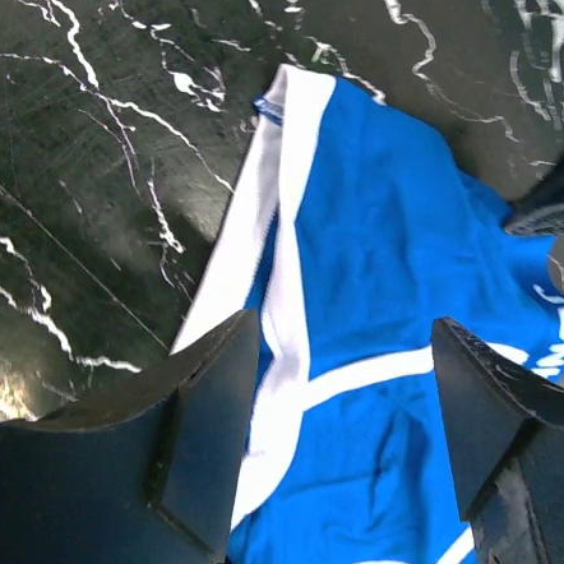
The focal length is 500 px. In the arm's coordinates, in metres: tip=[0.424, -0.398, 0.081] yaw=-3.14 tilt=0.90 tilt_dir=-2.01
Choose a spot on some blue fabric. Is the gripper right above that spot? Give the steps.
Blue fabric: at (405, 245)
Going straight down, the gripper lands at: (293, 305)
Error right in the picture ≈ 0.050 m
Error up in the picture ≈ 0.022 m
Picture right, in the arm's axes = (cos(yaw), sin(yaw)) = (cos(-3.14), sin(-3.14)) = (-1.000, -0.002)
Picture up, in the arm's axes = (-sin(yaw), cos(yaw)) = (0.002, -1.000)
Move = error right × picture right + error up × picture up = 0.050 × (-1.000, -0.002) + 0.022 × (0.002, -1.000) = (-0.050, -0.022) m
New position = tip + move = (0.424, -0.398) + (-0.050, -0.022) = (0.374, -0.420) m
Distance to move = √((-0.050)² + (-0.022)²) = 0.055 m
Lined up (within 0.02 m)? 0.055 ≥ 0.02, so no
